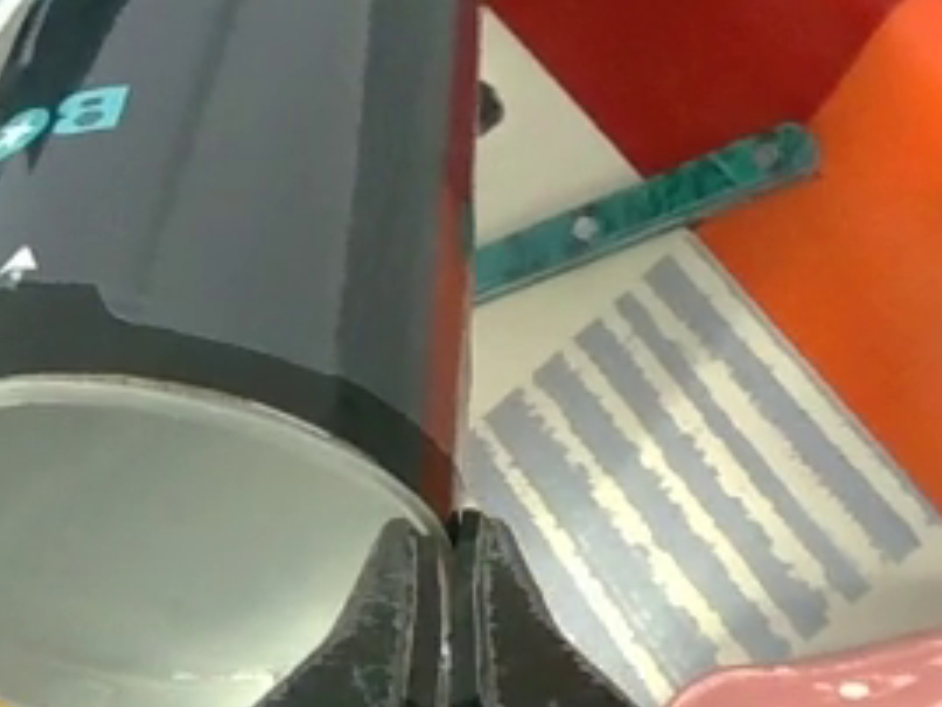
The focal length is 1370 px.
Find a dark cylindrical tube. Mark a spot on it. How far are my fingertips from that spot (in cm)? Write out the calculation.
Where the fingertips would meet: pixel (452, 551), depth ≈ 14.9 cm
Dark cylindrical tube: pixel (169, 372), depth ≈ 12.6 cm
Forward = object depth − fingertip depth = 12.6 − 14.9 = -2.3 cm
Right of the fingertips ≈ -2.6 cm
Down from the fingertips ≈ -2.0 cm
Straight-line distance = √(forward² + right² + down²) = √((-2.3)² + (-2.6)² + (-2.0)²) = 4.0 cm
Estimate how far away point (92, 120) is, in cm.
15.0
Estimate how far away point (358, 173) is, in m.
0.151
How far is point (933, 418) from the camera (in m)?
0.288
